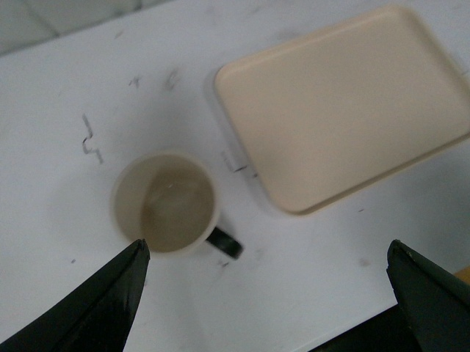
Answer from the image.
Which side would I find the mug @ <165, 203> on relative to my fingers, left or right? Left
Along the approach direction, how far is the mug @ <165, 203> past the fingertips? 20.7 cm
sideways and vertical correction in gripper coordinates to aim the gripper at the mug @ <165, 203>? 8.9 cm to the left, 12.6 cm down
